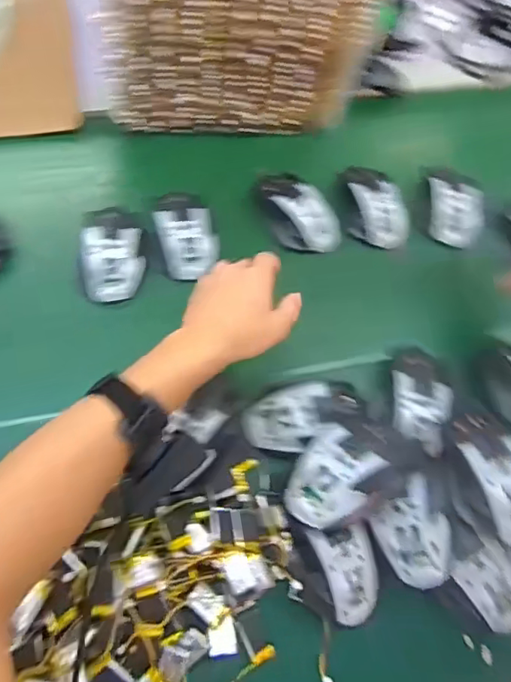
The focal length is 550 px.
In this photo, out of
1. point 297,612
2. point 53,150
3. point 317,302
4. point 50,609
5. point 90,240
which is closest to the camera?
point 50,609

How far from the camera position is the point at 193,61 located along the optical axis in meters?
0.60

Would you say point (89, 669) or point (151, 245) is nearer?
point (89, 669)

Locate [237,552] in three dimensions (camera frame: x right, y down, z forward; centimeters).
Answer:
(-1.7, 17.4, 47.4)

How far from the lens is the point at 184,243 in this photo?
0.59 m

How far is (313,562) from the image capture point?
465 mm

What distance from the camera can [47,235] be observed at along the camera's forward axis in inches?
27.39

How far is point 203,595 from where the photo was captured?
458mm

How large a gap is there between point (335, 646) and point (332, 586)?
51mm

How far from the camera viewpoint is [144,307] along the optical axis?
2.581ft

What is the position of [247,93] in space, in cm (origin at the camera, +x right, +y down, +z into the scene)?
(-1.1, -30.9, 65.6)

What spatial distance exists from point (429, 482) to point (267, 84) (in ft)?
1.57

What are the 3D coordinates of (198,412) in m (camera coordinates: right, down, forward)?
(-0.053, 0.063, 0.496)

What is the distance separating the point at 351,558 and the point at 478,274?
1.278 ft

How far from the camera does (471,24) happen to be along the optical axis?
917mm

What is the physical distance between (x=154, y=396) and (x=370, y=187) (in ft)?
1.42

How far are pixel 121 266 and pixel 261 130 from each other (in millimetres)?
308

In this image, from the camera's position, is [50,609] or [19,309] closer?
[50,609]

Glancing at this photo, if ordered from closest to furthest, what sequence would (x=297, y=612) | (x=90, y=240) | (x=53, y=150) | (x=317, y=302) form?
1. (x=297, y=612)
2. (x=90, y=240)
3. (x=53, y=150)
4. (x=317, y=302)

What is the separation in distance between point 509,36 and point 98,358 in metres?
0.84

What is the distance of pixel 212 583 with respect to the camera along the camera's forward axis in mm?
471

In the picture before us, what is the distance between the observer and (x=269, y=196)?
2.099 feet

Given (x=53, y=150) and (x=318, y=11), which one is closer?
(x=318, y=11)
